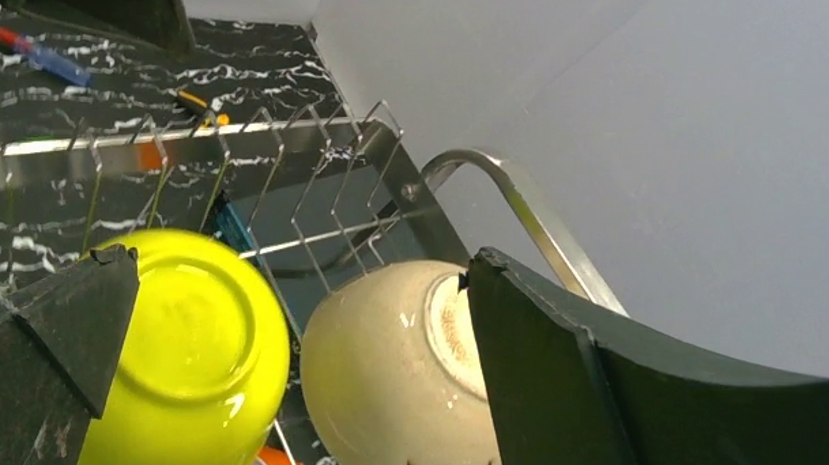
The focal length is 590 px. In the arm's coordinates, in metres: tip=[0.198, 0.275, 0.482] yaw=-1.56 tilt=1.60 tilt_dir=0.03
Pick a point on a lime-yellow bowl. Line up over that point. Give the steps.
Lime-yellow bowl: pixel (173, 441)
Going straight down, the gripper lands at: (201, 378)
Offset right in the picture ≈ -0.004 m
Offset up in the picture ≈ -0.019 m
Picture right, in the arm's axes = (cos(yaw), sin(yaw)) = (cos(-1.56), sin(-1.56)) = (0.011, -1.000)
Picture up, in the arm's axes = (-sin(yaw), cos(yaw)) = (1.000, 0.011)
Move = offset right × picture right + offset up × picture up = -0.004 × (0.011, -1.000) + (-0.019) × (1.000, 0.011) = (-0.019, 0.004) m
Goal = tip + move = (0.198, 0.275) + (-0.019, 0.004) = (0.179, 0.279) m
Distance to move = √((-0.019)² + 0.004²) = 0.019 m
Lined up already (within 0.02 m)? 0.019 < 0.02, so yes
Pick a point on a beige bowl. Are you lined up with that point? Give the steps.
Beige bowl: pixel (389, 359)
Going straight down, the gripper lands at: (201, 378)
Offset right in the picture ≈ 0.078 m
Offset up in the picture ≈ 0.023 m
Picture right, in the arm's axes = (cos(yaw), sin(yaw)) = (cos(-1.56), sin(-1.56)) = (0.011, -1.000)
Picture up, in the arm's axes = (-sin(yaw), cos(yaw)) = (1.000, 0.011)
Move = offset right × picture right + offset up × picture up = 0.078 × (0.011, -1.000) + 0.023 × (1.000, 0.011) = (0.024, -0.078) m
Goal = tip + move = (0.198, 0.275) + (0.024, -0.078) = (0.222, 0.197) m
Distance to move = √(0.024² + (-0.078)²) = 0.082 m
Lined up (within 0.02 m)? 0.082 ≥ 0.02, so no
